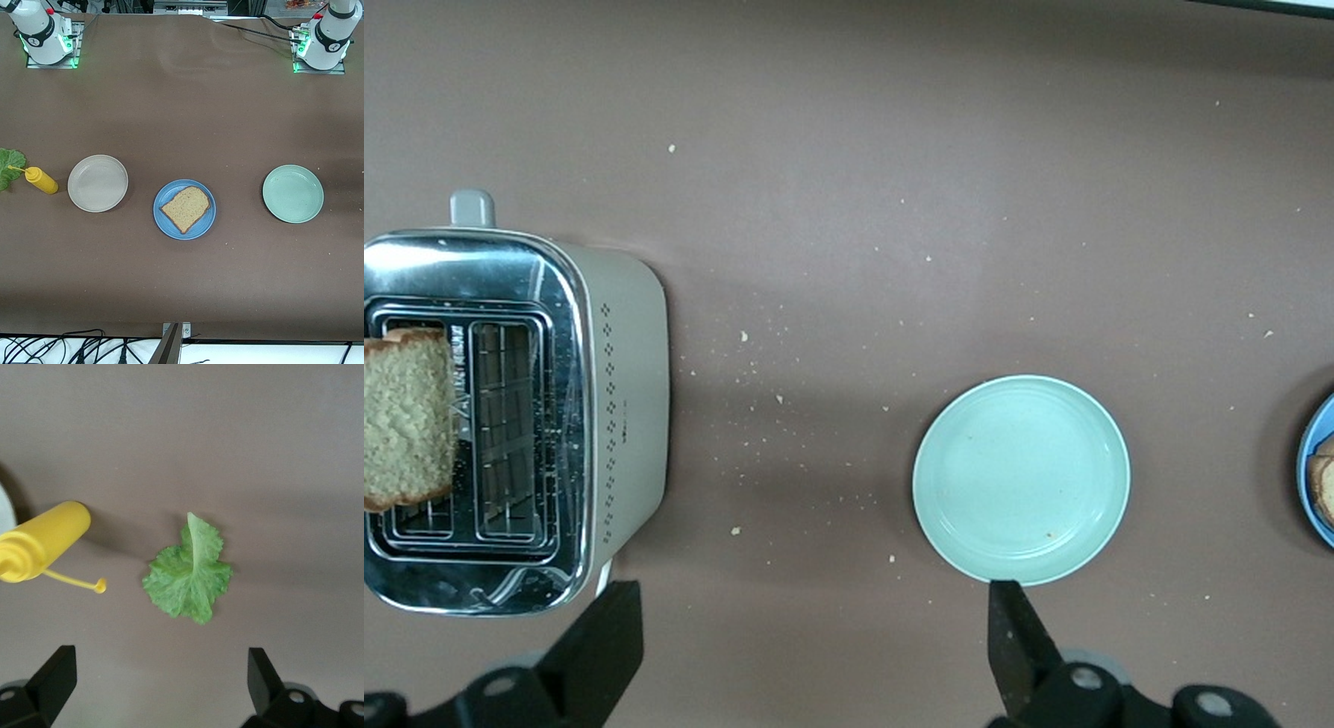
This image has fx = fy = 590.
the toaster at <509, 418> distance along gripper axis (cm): 21.1
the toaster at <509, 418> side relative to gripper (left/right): left
